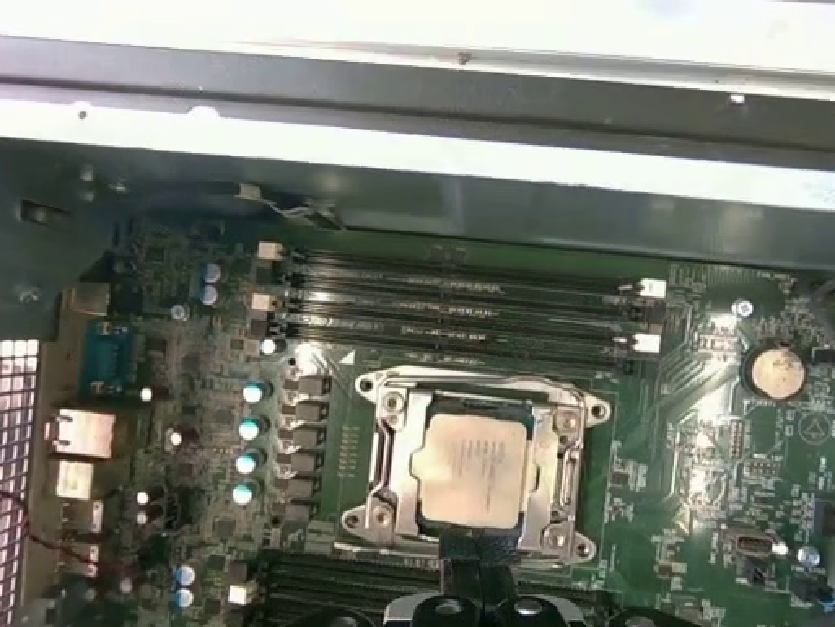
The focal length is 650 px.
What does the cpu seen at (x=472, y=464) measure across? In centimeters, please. 4.6 centimeters
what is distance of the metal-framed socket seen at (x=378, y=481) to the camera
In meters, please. 0.262 meters
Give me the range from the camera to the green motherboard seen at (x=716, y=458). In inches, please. 10.2 inches
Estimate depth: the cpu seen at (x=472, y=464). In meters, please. 0.257 meters
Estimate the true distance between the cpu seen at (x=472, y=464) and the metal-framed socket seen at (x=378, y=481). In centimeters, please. 3.9 centimeters
